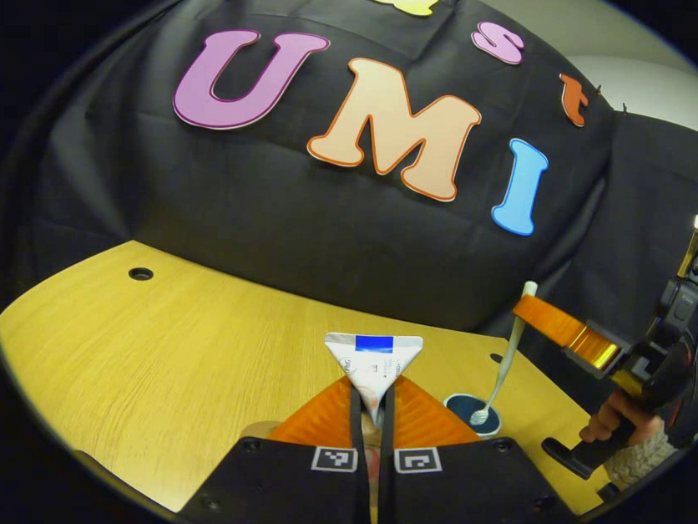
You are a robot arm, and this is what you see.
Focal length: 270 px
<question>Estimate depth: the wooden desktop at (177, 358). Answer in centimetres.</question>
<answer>approx. 28.4 centimetres</answer>
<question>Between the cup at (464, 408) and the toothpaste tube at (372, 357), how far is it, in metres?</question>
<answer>approx. 0.207 metres</answer>
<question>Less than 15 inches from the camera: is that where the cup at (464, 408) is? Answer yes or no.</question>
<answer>yes</answer>
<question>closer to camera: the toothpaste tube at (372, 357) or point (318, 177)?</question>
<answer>the toothpaste tube at (372, 357)</answer>
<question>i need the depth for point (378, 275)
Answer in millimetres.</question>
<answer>approx. 615 millimetres</answer>
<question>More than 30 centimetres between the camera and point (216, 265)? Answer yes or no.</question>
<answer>yes</answer>
